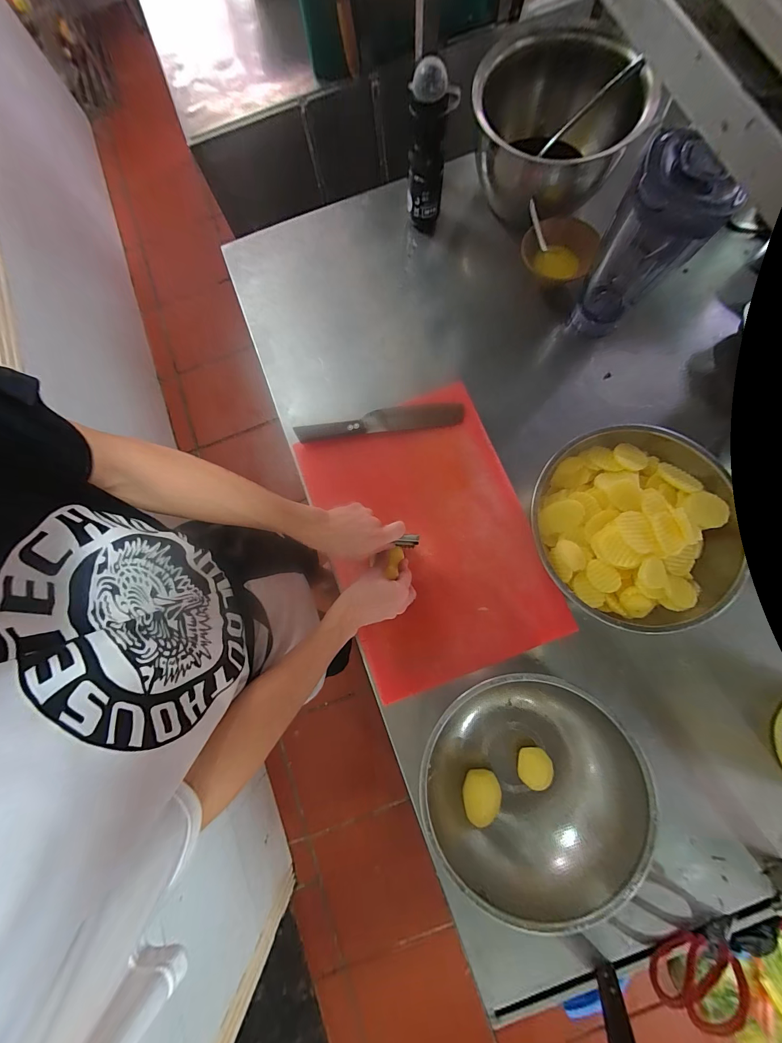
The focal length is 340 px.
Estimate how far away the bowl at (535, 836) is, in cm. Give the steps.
Opposite edges: (537, 674), (537, 934)
Real size: about 38.6 cm
Size in pixels = 934 - 674 = 260 px
Distance = focal length * real size / size in pixels = 340 * 38.6 / 260 = 50.5 cm
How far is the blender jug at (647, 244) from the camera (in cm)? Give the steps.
Opposite edges: (568, 326), (726, 170)
Real size: about 38.1 cm
Size in pixels = sqrt((726 - 568)^2 + (326 - 170)^2) = 222 px
Distance = focal length * real size / size in pixels = 340 * 38.1 / 222 = 58.4 cm
